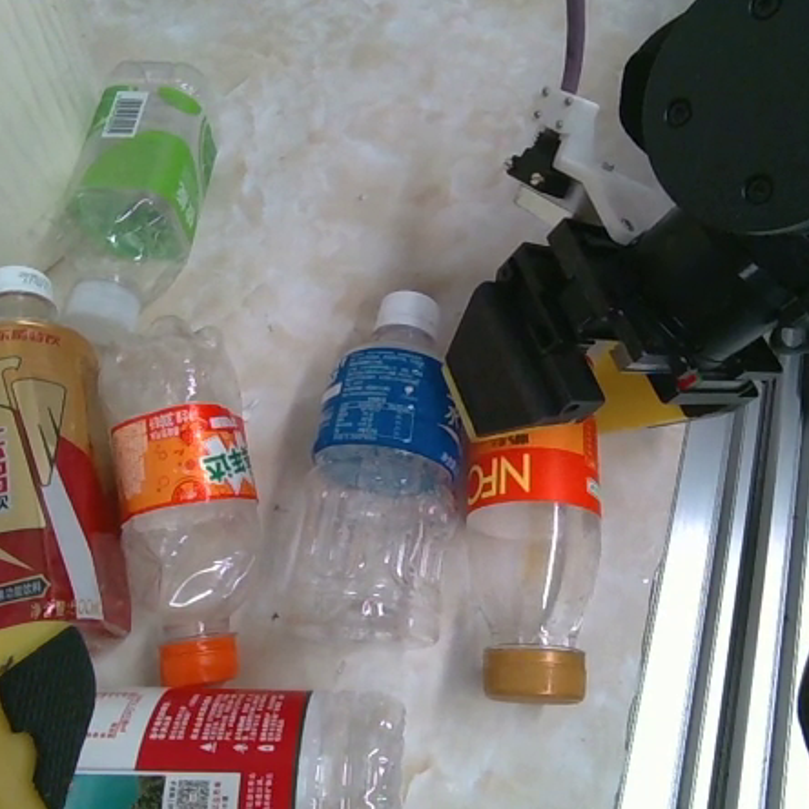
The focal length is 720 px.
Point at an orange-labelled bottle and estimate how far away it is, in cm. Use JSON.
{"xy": [534, 509], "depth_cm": 28.8}
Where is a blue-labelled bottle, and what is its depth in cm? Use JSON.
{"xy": [383, 418], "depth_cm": 29.3}
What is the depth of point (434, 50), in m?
0.485
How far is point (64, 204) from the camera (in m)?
0.380
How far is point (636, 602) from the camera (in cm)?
32.5
